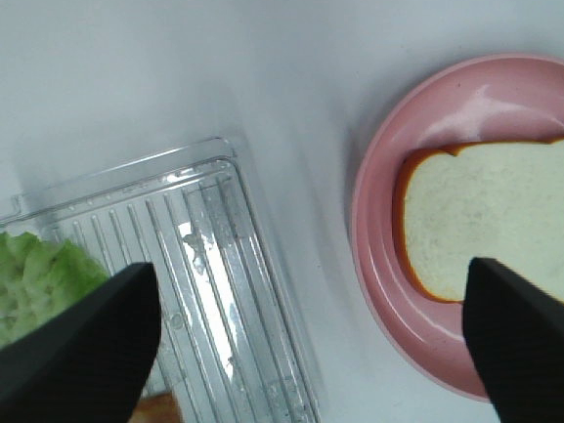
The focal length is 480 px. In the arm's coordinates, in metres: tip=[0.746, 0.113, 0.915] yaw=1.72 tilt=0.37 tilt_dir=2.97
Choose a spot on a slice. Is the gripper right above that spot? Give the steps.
Slice: pixel (520, 203)
Going straight down, the gripper lands at: (269, 212)
Offset right in the image ~ 0.153 m
Offset up in the image ~ 0.008 m
Image right, in the arm's axes = (cos(yaw), sin(yaw)) = (cos(1.72), sin(1.72)) = (-0.149, 0.989)
Image up, in the arm's axes = (-sin(yaw), cos(yaw)) = (-0.989, -0.149)
Move = offset right * image right + offset up * image up = 0.153 * (-0.149, 0.989) + 0.008 * (-0.989, -0.149) = (-0.031, 0.150) m
New position = tip + move = (0.746, 0.113) + (-0.031, 0.150) = (0.715, 0.263) m
Length of the move = sqrt((-0.031)**2 + 0.150**2) = 0.153 m
Lined up (within 0.02 m)? 0.153 >= 0.02, so no
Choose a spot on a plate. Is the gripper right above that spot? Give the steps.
Plate: pixel (494, 96)
Going straight down, the gripper lands at: (269, 212)
Offset right in the image ~ 0.143 m
Offset up in the image ~ 0.077 m
Image right, in the arm's axes = (cos(yaw), sin(yaw)) = (cos(1.72), sin(1.72)) = (-0.149, 0.989)
Image up, in the arm's axes = (-sin(yaw), cos(yaw)) = (-0.989, -0.149)
Move = offset right * image right + offset up * image up = 0.143 * (-0.149, 0.989) + 0.077 * (-0.989, -0.149) = (-0.097, 0.130) m
New position = tip + move = (0.746, 0.113) + (-0.097, 0.130) = (0.649, 0.243) m
Length of the move = sqrt((-0.097)**2 + 0.130**2) = 0.162 m
Lined up (within 0.02 m)? 0.162 >= 0.02, so no
